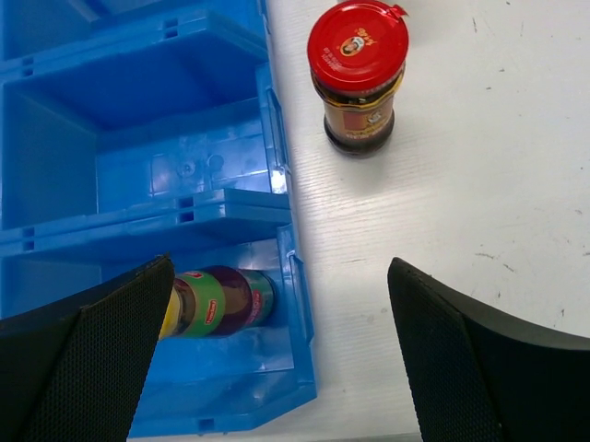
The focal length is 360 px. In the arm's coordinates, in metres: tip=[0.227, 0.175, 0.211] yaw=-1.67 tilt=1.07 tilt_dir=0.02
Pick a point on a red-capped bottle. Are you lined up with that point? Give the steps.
Red-capped bottle: at (358, 78)
Spot straight below the gripper: (331, 279)
Offset right in the image ≈ 0.033 m
Offset up in the image ≈ 0.123 m
Image right, in the arm's axes = (cos(yaw), sin(yaw)) = (cos(-1.67), sin(-1.67)) = (-0.099, -0.995)
Image up, in the arm's axes = (-sin(yaw), cos(yaw)) = (0.995, -0.099)
Move = offset right × image right + offset up × image up = 0.033 × (-0.099, -0.995) + 0.123 × (0.995, -0.099) = (0.119, -0.045) m
New position = tip + move = (0.227, 0.175) + (0.119, -0.045) = (0.346, 0.130) m
Length of the move = √(0.119² + (-0.045)²) = 0.127 m
Lined up (within 0.02 m)? 0.127 ≥ 0.02, so no
